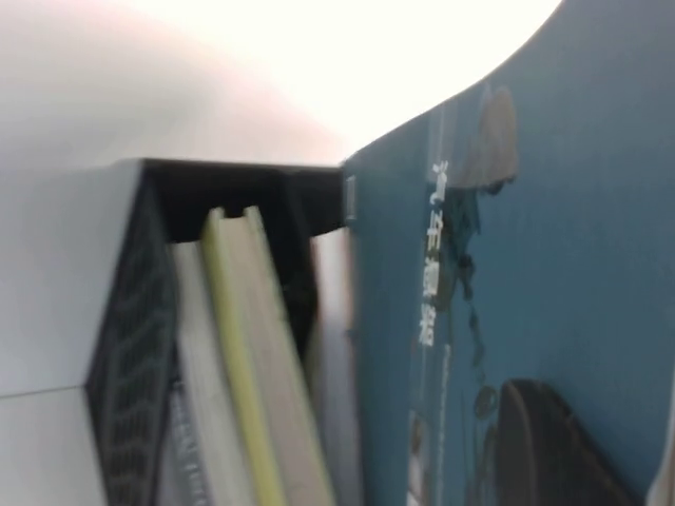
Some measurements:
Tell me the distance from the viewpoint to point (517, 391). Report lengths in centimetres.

10.3 cm, roughly.

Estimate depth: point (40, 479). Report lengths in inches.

19.1 in, roughly.

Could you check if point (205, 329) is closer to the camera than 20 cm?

No.

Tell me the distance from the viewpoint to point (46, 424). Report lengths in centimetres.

Approximately 50.1 cm.

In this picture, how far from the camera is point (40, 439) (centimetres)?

That's 49.6 cm.

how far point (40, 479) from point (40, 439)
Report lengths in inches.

Approximately 1.2 in.

